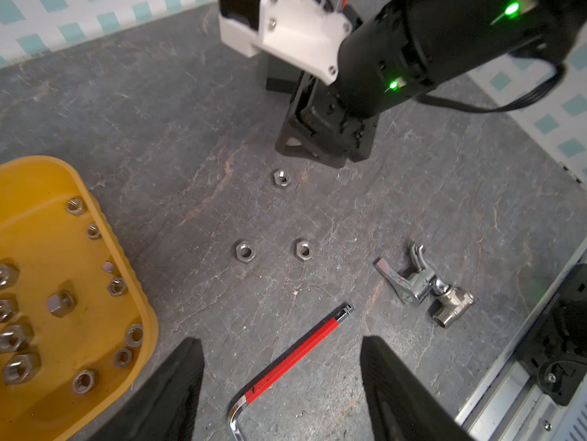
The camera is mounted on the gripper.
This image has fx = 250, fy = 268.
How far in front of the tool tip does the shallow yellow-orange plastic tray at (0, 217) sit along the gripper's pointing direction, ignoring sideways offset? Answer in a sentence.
The forward distance from the fingertips along the gripper's pointing direction to the shallow yellow-orange plastic tray at (0, 217) is 187 mm.
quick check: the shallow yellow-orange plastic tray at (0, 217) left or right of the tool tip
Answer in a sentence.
Compared with the jaws, the shallow yellow-orange plastic tray at (0, 217) is off to the left.
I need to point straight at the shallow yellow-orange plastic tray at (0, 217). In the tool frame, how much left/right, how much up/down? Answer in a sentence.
In gripper coordinates, pointing the fingers straight at the shallow yellow-orange plastic tray at (0, 217) calls for a shift of 317 mm to the left and 43 mm down.
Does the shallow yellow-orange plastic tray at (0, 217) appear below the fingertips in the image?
No.
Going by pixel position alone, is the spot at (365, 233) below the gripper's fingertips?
No.
